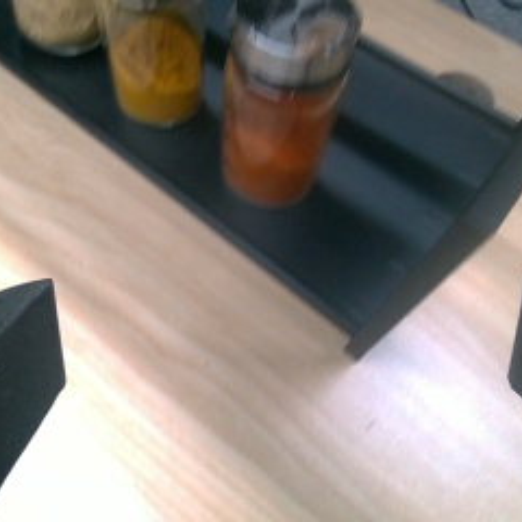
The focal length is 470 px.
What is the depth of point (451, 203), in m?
0.304
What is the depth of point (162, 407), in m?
0.231
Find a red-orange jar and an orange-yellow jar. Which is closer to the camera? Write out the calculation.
Red-orange jar: pixel (281, 107), depth ≈ 23.7 cm
Orange-yellow jar: pixel (155, 59), depth ≈ 28.2 cm
Depths: 23.7 < 28.2
Closer: red-orange jar
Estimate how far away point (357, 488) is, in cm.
21.9
